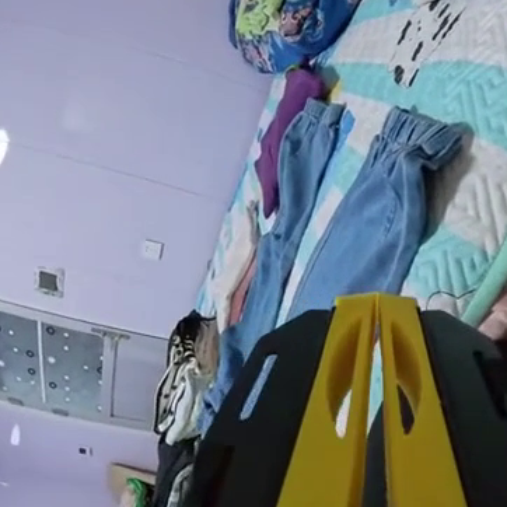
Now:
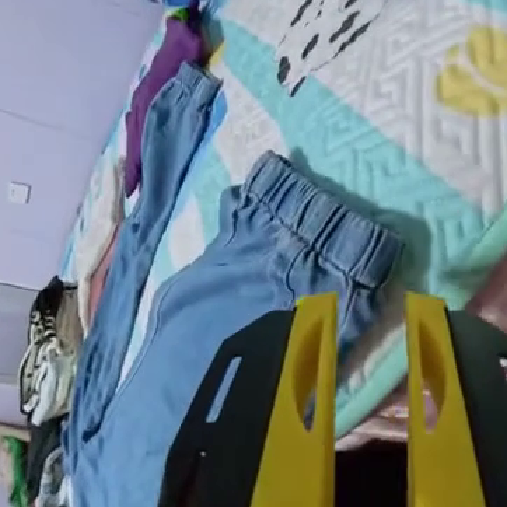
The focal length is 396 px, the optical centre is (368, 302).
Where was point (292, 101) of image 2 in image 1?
[411, 88]
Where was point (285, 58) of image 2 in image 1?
[398, 66]
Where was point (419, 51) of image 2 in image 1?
[499, 11]
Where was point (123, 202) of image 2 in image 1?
[260, 227]
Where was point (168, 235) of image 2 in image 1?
[312, 225]
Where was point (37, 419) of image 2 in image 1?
[170, 438]
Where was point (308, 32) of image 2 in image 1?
[413, 43]
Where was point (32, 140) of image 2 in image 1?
[164, 202]
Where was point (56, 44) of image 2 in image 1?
[179, 116]
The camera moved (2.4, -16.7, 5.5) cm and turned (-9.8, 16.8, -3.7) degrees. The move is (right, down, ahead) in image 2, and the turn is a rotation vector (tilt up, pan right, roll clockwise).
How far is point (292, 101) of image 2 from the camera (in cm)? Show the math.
In image 1: (411, 88)
Lens distortion: too large to triangulate
Depth ≈ 40.5 cm
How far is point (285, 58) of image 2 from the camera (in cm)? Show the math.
In image 1: (398, 66)
Lens distortion: too large to triangulate
Depth ≈ 44.6 cm
